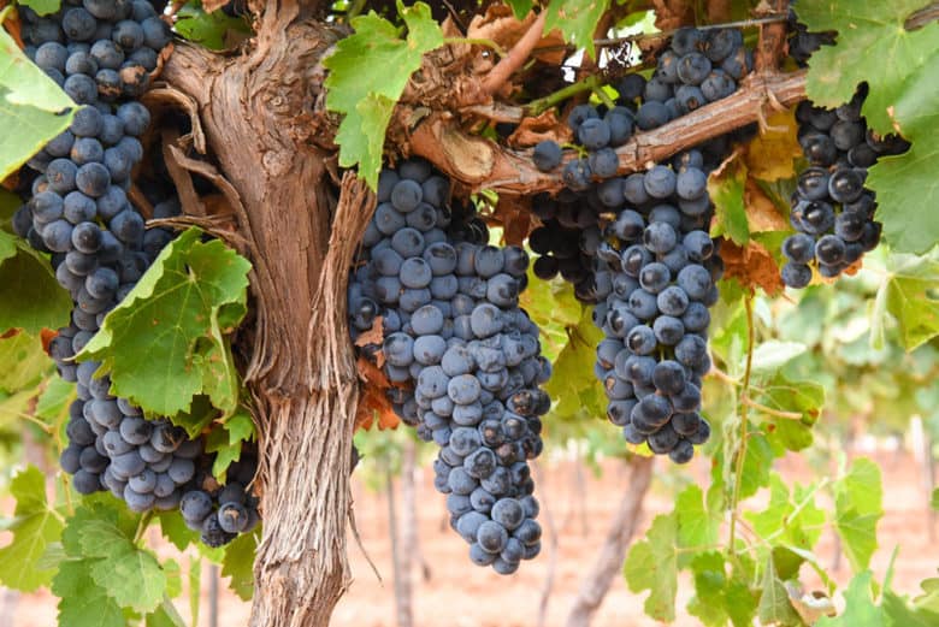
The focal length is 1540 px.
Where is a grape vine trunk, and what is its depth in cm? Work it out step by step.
Position in the image: (288, 301)
Opposite edges: (269, 7), (317, 623)
Apparent span = sqrt((317 - 269)**2 + (623 - 7)**2) = 618 px
Real span ~ 33.1 cm
Distance = focal length * real span / apparent span = 1540 * 33.1 / 618 = 82.5 cm
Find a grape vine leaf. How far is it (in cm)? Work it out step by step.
Position in the image: (177, 329)
Opposite edges: (141, 406), (218, 242)
Apparent span = sqrt((218 - 141)**2 + (406 - 242)**2) = 181 px
Real span ~ 9.4 cm
Distance = focal length * real span / apparent span = 1540 * 9.4 / 181 = 80.0 cm
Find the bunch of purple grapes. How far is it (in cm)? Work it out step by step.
Position in the image: (456, 355)
Opposite edges: (402, 164), (518, 565)
Apparent span = sqrt((518 - 402)**2 + (565 - 164)**2) = 417 px
Real span ~ 22.2 cm
Distance = focal length * real span / apparent span = 1540 * 22.2 / 417 = 82.0 cm
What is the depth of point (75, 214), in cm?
75.8
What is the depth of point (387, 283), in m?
0.83
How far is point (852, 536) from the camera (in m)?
1.19
